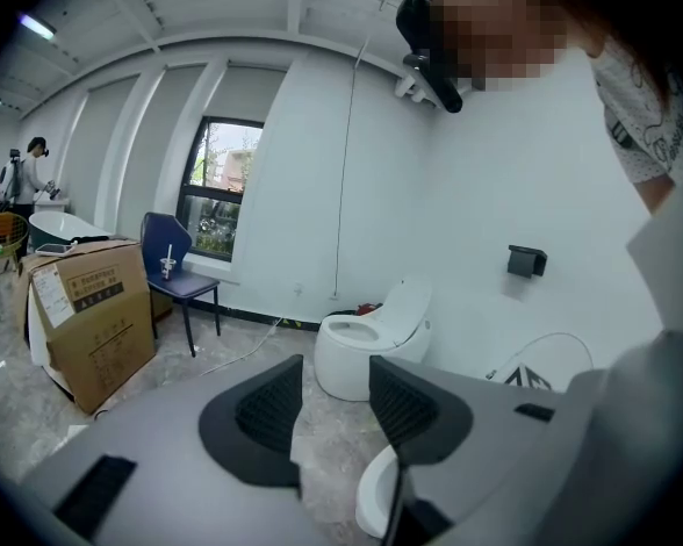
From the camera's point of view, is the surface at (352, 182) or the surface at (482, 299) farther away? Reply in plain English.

The farther one is the surface at (352, 182).

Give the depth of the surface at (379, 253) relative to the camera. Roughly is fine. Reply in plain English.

The surface at (379, 253) sits about 1.6m away.

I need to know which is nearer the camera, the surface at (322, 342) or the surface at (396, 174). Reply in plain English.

The surface at (322, 342) is closer.

